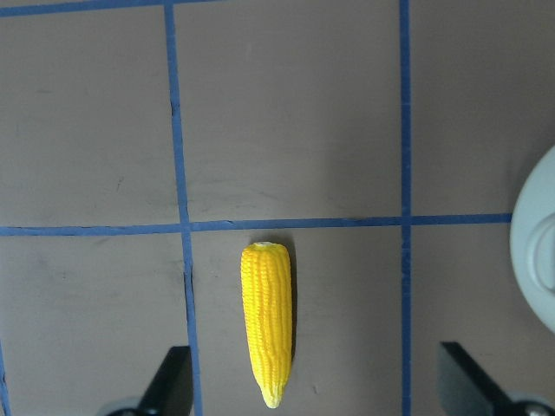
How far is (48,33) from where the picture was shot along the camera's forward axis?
42.7cm

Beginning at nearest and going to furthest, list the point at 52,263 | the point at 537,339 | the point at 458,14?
1. the point at 458,14
2. the point at 537,339
3. the point at 52,263

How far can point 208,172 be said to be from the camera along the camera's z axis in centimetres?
43.5

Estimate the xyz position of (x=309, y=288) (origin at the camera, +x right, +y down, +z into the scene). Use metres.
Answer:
(0.031, 0.090, 0.446)

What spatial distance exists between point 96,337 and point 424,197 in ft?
1.330

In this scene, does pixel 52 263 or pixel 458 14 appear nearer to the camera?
pixel 458 14

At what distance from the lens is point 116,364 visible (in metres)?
0.474

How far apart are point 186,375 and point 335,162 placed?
31.7 centimetres

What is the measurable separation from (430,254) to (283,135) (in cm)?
20.2

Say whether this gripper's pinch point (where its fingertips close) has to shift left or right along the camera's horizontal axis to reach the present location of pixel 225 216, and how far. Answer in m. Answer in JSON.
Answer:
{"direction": "left", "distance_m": 0.073}

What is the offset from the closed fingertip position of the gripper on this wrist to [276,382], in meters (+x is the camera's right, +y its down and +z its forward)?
(-0.017, 0.127, 0.263)

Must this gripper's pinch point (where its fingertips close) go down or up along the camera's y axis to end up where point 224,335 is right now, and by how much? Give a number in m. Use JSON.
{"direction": "down", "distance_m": 0.089}

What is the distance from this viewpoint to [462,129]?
410 millimetres

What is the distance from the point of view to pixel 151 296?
0.459 meters

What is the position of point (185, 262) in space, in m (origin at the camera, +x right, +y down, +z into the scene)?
(-0.108, 0.062, 0.451)

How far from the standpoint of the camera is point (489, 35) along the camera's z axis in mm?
396

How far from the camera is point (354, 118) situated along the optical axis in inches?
16.39

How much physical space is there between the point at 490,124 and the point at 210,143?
0.290 m

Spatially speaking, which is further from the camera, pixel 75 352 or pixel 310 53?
pixel 75 352

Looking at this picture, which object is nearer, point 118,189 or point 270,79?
point 270,79

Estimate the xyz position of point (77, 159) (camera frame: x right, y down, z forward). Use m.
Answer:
(-0.225, -0.053, 0.443)

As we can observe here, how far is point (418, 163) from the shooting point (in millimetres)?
418

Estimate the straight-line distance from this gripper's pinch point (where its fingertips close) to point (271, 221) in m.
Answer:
0.282

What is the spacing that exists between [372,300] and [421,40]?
0.905 feet

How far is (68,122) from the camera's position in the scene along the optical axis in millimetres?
438

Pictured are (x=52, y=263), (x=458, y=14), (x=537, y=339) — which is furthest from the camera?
(x=52, y=263)

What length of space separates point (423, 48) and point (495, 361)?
34.5 cm
